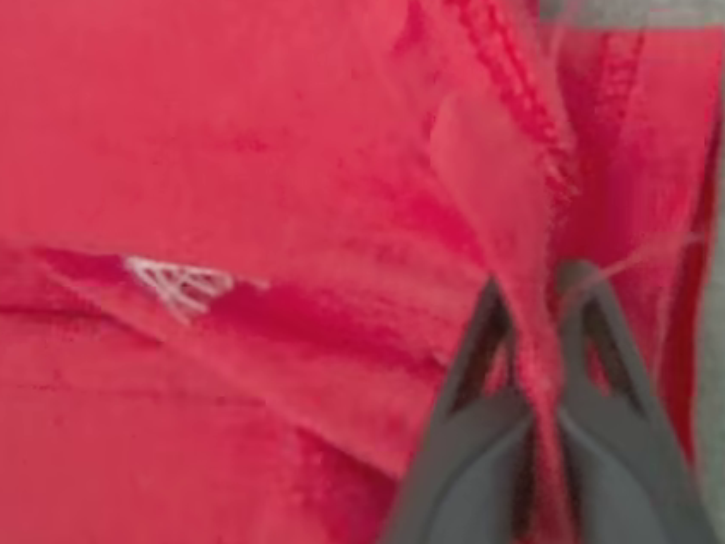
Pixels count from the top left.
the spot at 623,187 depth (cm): 11.7
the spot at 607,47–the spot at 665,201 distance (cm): 2.5
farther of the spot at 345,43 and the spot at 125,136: spot at 125,136
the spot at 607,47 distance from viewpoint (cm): 12.0
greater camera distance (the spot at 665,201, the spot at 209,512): spot at 209,512
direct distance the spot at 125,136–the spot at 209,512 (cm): 6.4
